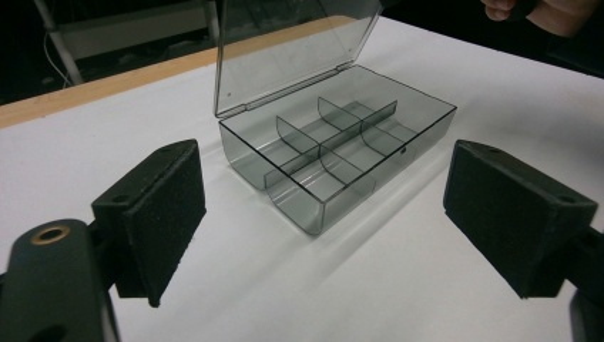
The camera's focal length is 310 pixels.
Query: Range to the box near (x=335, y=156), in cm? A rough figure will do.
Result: Around 27 cm.
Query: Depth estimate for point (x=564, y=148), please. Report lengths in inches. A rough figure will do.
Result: About 13 in.
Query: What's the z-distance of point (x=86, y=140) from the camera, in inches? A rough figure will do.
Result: Estimated at 12 in.
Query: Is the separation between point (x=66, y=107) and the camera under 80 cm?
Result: Yes.
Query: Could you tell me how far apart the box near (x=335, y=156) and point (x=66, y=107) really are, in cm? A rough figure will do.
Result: That's roughly 35 cm.
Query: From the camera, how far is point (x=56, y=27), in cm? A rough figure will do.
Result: Its depth is about 131 cm.
